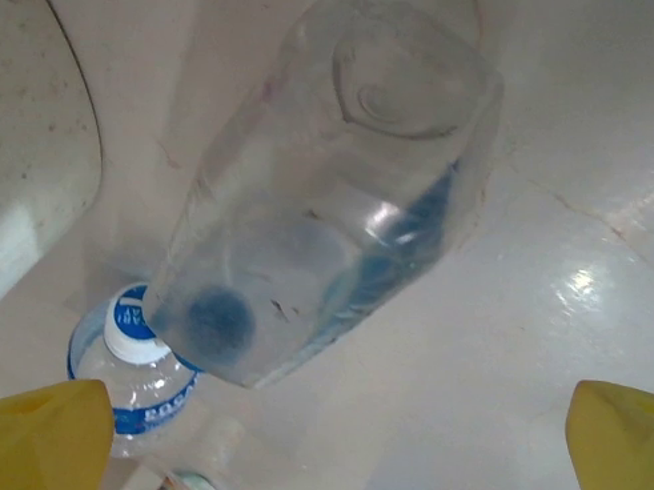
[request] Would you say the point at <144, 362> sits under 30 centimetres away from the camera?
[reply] Yes
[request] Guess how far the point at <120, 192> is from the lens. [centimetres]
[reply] Maybe 22.9 centimetres.
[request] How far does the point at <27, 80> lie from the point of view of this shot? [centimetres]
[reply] The camera is 16.4 centimetres from the point at <27, 80>.
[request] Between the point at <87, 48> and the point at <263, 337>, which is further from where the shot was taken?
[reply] Farther: the point at <87, 48>
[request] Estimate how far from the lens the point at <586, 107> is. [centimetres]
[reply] The depth is 11.2 centimetres.
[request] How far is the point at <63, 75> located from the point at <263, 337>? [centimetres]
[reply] It's about 11.6 centimetres.
